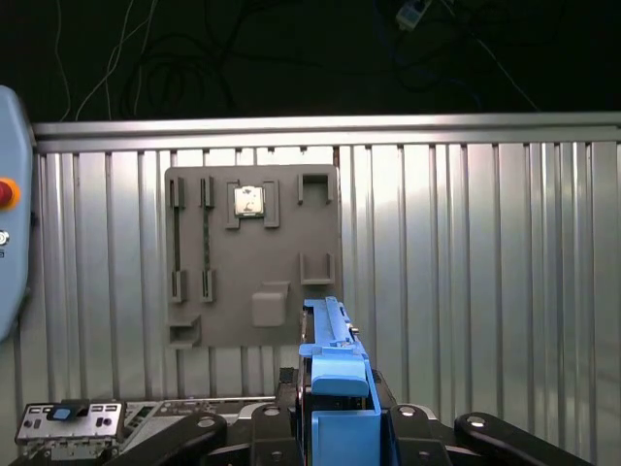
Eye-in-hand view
How far back from the lens is the grey fixture plate at column 253, row 256?

463 millimeters.

Which sits further from the lens, the spot at pixel column 355, row 30 or the spot at pixel column 302, row 196?

The spot at pixel column 355, row 30.

depth of the spot at pixel column 551, row 182

483 millimeters.

What is the Euclidean distance between the spot at pixel column 551, row 182 and the grey fixture plate at column 253, row 256?

386 millimeters.

From the camera, how far is the spot at pixel column 224, row 206?

459 millimeters.

Please estimate how far the spot at pixel column 187, row 144 lies from the spot at pixel column 355, row 30.

1079 millimeters.

